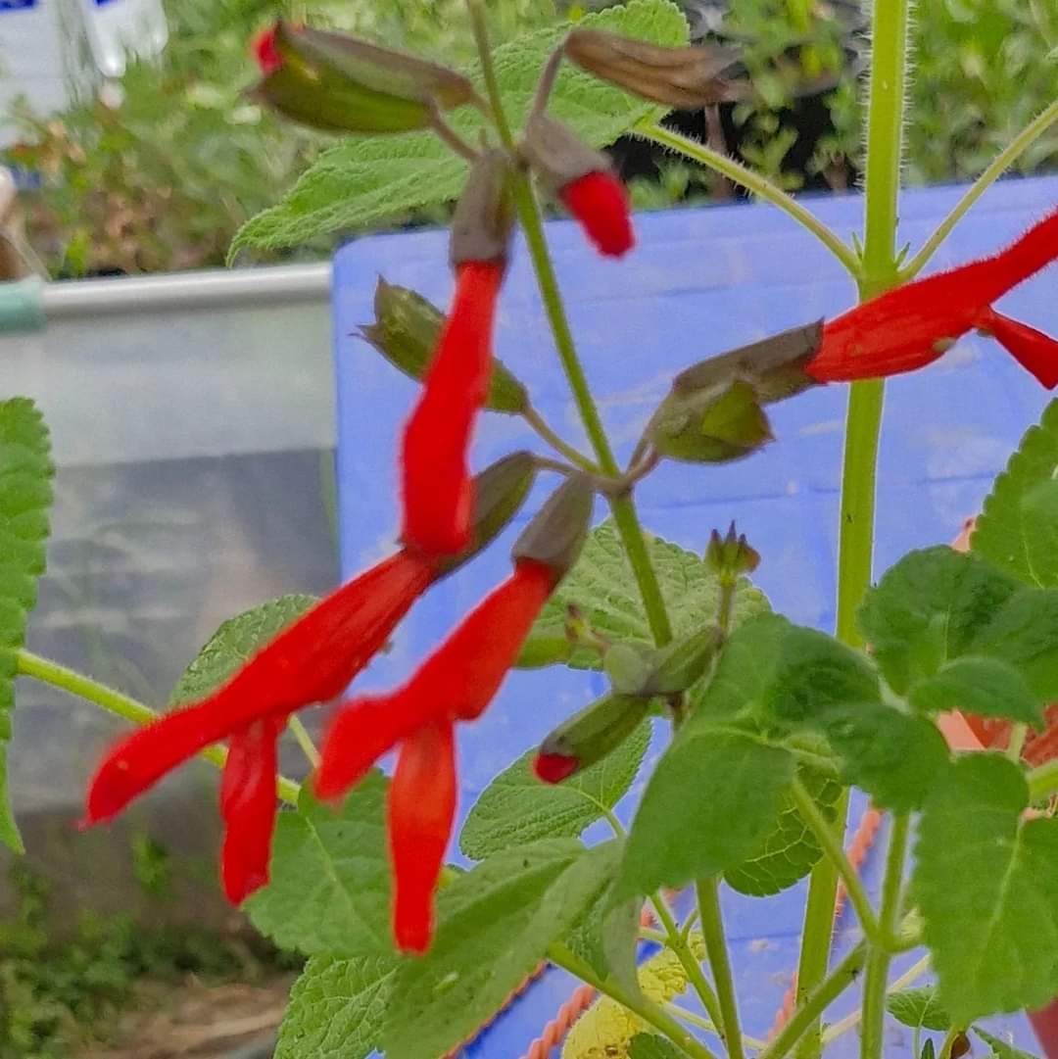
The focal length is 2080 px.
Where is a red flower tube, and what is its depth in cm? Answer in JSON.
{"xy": [432, 737], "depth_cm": 14.9}
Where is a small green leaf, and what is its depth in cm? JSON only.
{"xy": [625, 603], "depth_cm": 18.5}
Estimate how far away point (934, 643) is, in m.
0.158
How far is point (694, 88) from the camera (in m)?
0.162
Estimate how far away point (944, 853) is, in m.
0.148
